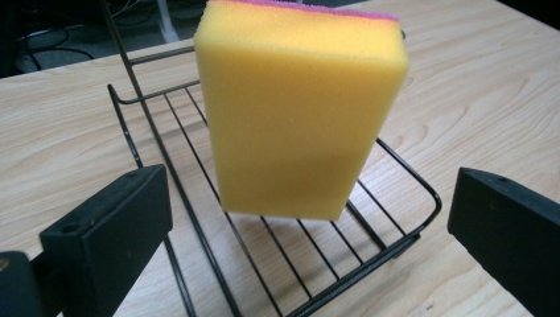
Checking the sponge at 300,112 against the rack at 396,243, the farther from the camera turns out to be the rack.
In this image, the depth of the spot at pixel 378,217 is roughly 0.215 meters.
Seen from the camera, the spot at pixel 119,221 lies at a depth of 0.065 meters.
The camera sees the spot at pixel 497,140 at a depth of 0.277 meters.
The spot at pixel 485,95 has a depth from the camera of 0.320 meters.
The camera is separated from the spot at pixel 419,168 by 0.248 meters.
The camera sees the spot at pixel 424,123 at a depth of 0.284 meters.
